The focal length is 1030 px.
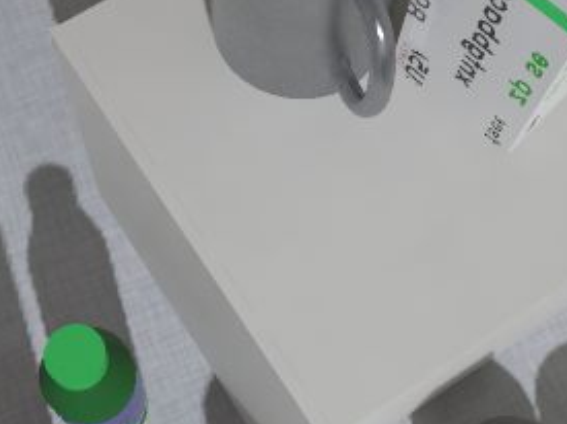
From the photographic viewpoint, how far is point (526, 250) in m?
0.448

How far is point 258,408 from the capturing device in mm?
539

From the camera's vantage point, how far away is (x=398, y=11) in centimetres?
48.6

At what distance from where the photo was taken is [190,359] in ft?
2.112
